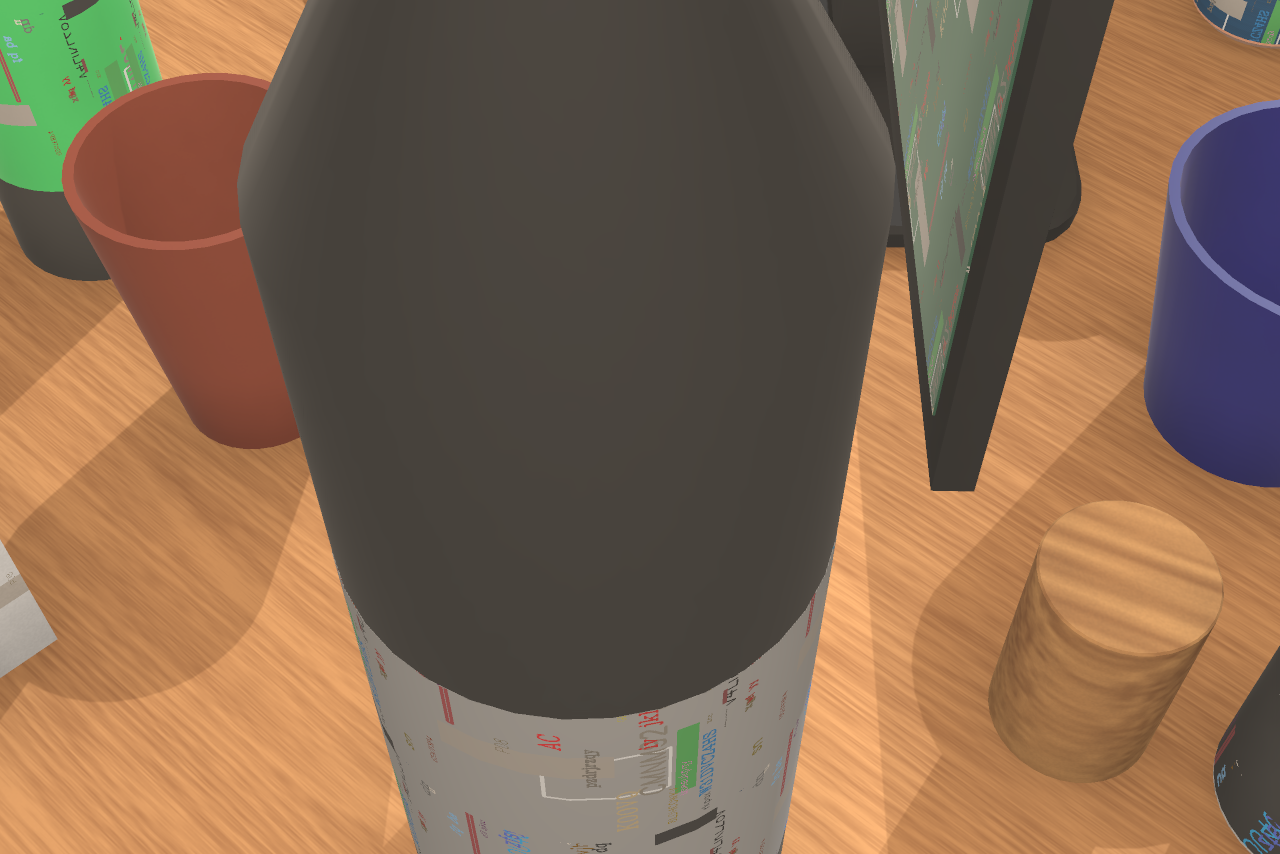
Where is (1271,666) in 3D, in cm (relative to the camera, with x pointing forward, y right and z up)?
(37.1, 14.8, -5.6)

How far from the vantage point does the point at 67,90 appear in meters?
0.46

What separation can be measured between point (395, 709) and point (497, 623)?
5.9 cm

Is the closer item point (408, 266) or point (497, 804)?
point (408, 266)

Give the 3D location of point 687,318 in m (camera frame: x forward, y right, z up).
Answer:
(0.184, 0.006, 0.013)

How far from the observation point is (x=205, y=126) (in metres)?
0.44

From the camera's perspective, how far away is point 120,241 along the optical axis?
394 mm

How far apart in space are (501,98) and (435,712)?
12.3cm

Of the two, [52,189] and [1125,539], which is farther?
[52,189]

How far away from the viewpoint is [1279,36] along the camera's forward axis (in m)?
0.58

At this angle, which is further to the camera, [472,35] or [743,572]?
[743,572]

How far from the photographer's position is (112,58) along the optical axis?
0.46 metres

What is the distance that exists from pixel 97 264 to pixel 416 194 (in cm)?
36.5

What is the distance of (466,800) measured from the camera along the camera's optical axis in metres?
0.28

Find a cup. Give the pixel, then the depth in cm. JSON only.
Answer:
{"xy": [192, 288], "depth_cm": 40.6}

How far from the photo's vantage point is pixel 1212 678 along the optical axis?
0.43 m

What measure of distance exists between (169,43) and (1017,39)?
44.1cm

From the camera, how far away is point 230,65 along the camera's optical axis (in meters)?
0.58
